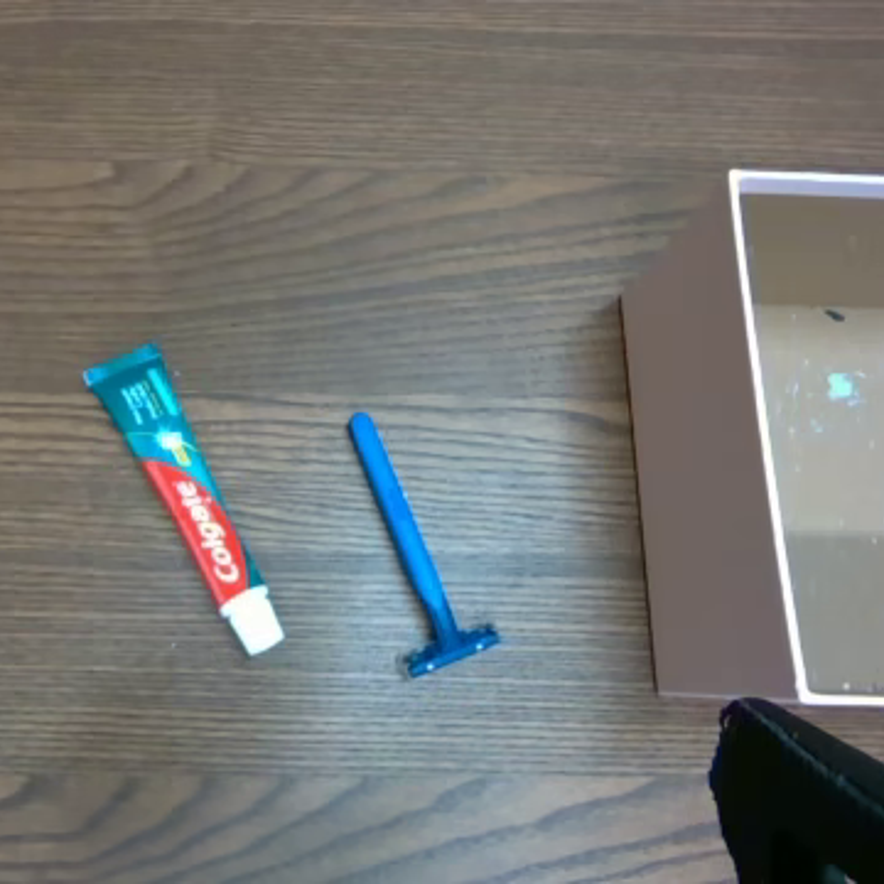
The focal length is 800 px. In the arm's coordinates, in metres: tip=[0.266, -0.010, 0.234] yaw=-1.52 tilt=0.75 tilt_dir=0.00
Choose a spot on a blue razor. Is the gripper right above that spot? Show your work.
Blue razor: pixel (457, 642)
Spot straight below the gripper: (297, 698)
Error right in the image ≈ 0.065 m
Error up in the image ≈ 0.024 m
Image right, in the arm's axes = (cos(yaw), sin(yaw)) = (cos(-1.52), sin(-1.52)) = (0.051, -0.999)
Image up, in the arm's axes = (-sin(yaw), cos(yaw)) = (0.999, 0.051)
Move = error right × image right + error up × image up = 0.065 × (0.051, -0.999) + 0.024 × (0.999, 0.051) = (0.027, -0.064) m
Target = tip + move = (0.266, -0.010) + (0.027, -0.064) = (0.293, -0.074) m
Length of the move = √(0.027² + (-0.064)²) = 0.069 m
Lined up (within 0.02 m)? 0.069 ≥ 0.02, so no
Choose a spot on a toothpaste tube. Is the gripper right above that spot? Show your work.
Toothpaste tube: pixel (128, 381)
Spot straight below the gripper: (297, 698)
Error right in the image ≈ -0.078 m
Error up in the image ≈ 0.132 m
Image right, in the arm's axes = (cos(yaw), sin(yaw)) = (cos(-1.52), sin(-1.52)) = (0.051, -0.999)
Image up, in the arm's axes = (-sin(yaw), cos(yaw)) = (0.999, 0.051)
Move = error right × image right + error up × image up = -0.078 × (0.051, -0.999) + 0.132 × (0.999, 0.051) = (0.128, 0.085) m
Target = tip + move = (0.266, -0.010) + (0.128, 0.085) = (0.394, 0.075) m
Length of the move = √(0.128² + 0.085²) = 0.154 m
Lined up (within 0.02 m)? 0.154 ≥ 0.02, so no
